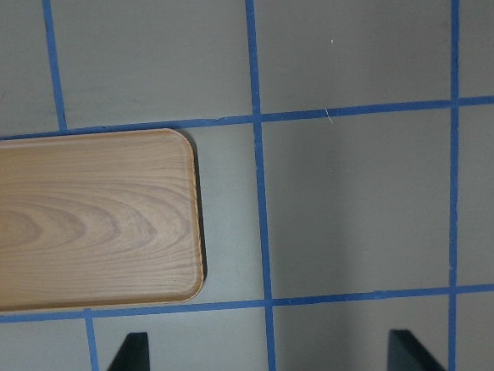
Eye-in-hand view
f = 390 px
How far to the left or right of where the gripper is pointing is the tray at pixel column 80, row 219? 20.9 centimeters to the left.
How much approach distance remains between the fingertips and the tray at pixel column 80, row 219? 34.1 centimeters.
